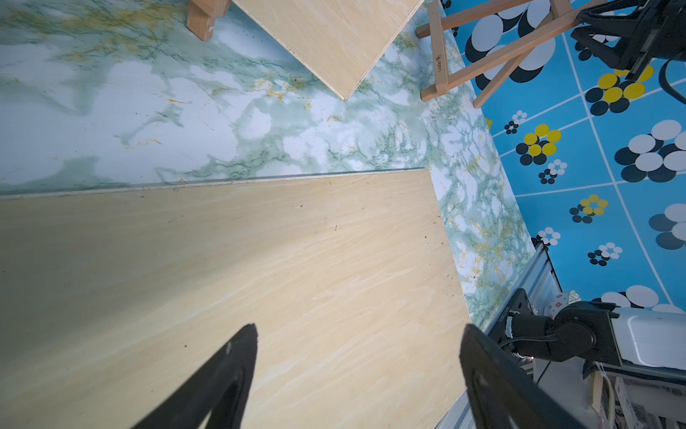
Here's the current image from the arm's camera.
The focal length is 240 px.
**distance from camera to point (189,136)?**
21.5cm

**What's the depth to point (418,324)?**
31.2cm

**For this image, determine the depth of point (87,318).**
15.1cm

